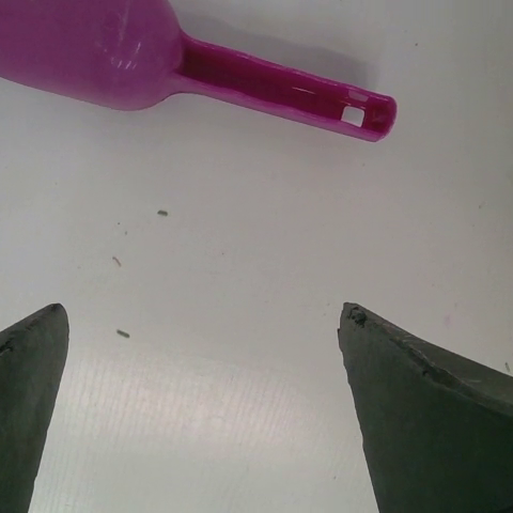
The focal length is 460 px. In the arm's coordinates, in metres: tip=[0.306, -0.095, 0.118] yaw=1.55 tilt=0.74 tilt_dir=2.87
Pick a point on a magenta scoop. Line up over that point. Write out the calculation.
Magenta scoop: pixel (106, 52)
Where the gripper would land: (162, 258)
Gap right in the picture ≈ -0.026 m
Gap up in the picture ≈ 0.096 m
Picture right, in the arm's axes = (cos(yaw), sin(yaw)) = (cos(1.55), sin(1.55)) = (0.021, 1.000)
Picture up, in the arm's axes = (-sin(yaw), cos(yaw)) = (-1.000, 0.021)
Move = gap right × picture right + gap up × picture up = -0.026 × (0.021, 1.000) + 0.096 × (-1.000, 0.021) = (-0.097, -0.024) m
New position = tip + move = (0.306, -0.095) + (-0.097, -0.024) = (0.209, -0.119) m
Length of the move = √((-0.097)² + (-0.024)²) = 0.100 m
Lined up already (within 0.02 m)? 0.100 ≥ 0.02, so no
